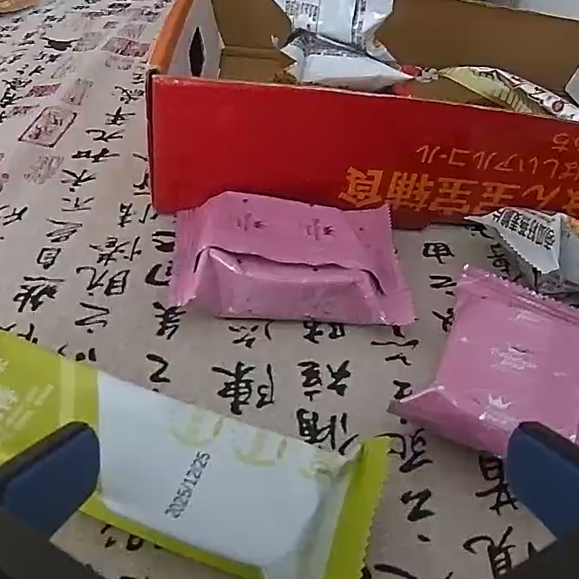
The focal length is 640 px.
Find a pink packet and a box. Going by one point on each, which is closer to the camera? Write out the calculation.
Pink packet: pixel (252, 255), depth ~ 24.2 cm
Box: pixel (438, 158), depth ~ 27.9 cm
Depths: 24.2 < 27.9
Closer: pink packet
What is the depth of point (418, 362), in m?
0.24
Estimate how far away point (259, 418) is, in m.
0.21
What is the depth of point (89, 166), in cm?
32.2
